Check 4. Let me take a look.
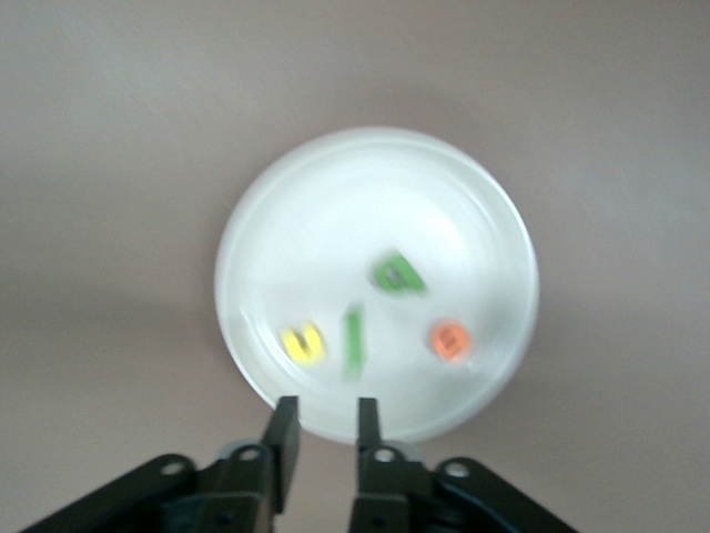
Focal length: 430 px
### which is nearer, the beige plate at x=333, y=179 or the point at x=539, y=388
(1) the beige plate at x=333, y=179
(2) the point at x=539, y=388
1

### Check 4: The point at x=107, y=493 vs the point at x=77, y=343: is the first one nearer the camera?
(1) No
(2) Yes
2

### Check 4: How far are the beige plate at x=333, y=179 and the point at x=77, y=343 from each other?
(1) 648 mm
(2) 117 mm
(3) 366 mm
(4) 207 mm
4

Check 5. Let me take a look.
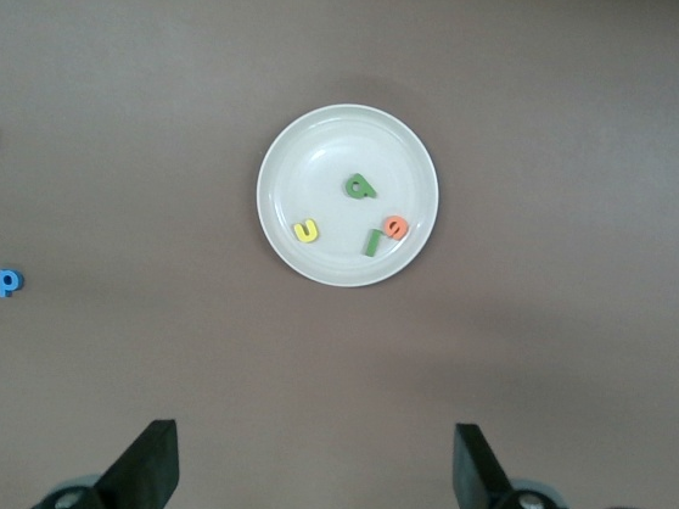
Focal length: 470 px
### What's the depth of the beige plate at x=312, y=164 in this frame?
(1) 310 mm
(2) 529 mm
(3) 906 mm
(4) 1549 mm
2

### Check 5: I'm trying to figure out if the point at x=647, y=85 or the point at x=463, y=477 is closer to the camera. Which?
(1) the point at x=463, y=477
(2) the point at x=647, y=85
1

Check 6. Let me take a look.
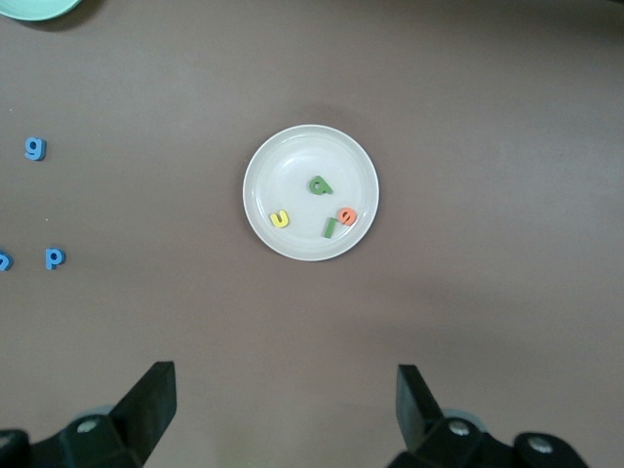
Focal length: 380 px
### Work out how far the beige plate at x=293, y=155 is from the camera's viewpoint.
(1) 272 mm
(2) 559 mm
2

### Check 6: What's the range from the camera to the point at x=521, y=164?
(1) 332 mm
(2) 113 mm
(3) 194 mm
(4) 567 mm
4

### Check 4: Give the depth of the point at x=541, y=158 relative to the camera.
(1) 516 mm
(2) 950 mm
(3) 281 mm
3

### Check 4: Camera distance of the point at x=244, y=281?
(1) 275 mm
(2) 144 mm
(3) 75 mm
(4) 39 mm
1

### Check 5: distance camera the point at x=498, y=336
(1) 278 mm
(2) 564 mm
2

